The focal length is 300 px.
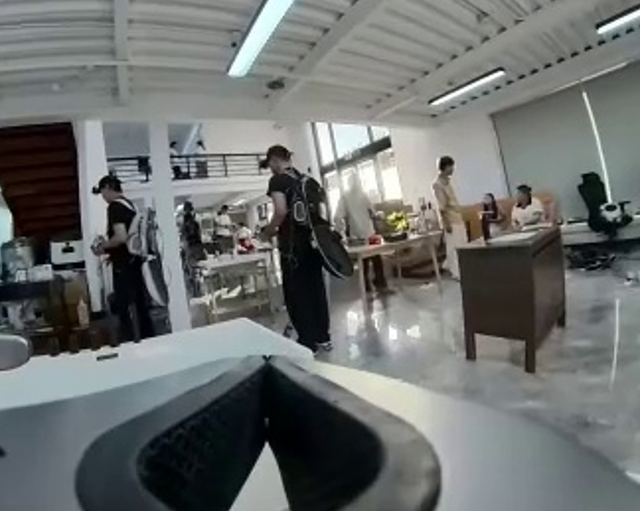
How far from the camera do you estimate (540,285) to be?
160.4cm

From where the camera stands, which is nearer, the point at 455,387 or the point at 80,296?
the point at 455,387

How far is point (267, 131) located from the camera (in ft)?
13.38

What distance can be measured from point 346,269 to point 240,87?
271.1cm

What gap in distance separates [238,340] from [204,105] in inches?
121.68

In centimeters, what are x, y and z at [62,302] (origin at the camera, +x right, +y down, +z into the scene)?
(-259.8, 59.3, 240.4)

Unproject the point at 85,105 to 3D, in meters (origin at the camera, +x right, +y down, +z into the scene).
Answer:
(-2.541, -1.595, 2.371)

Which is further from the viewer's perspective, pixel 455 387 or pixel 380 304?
pixel 380 304

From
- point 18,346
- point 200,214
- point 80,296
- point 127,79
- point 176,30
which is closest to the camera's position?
point 18,346

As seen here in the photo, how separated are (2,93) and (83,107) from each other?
0.97m

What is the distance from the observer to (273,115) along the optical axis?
3735mm

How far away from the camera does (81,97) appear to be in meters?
2.33

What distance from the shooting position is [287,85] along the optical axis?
318.8 cm

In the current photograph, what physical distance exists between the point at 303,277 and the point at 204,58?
94.22 inches

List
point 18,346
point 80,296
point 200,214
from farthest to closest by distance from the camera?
point 200,214, point 80,296, point 18,346

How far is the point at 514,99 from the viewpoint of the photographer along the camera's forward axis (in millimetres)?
3891

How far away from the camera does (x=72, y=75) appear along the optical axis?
6.660 feet

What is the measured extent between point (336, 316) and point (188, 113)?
2966 mm

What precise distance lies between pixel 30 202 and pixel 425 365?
16.200 feet

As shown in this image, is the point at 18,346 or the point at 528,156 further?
the point at 528,156

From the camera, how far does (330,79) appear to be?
11.036ft

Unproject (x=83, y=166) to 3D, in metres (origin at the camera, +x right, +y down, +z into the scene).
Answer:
(-2.746, -0.974, 2.710)

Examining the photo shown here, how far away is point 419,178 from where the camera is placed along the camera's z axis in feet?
16.40
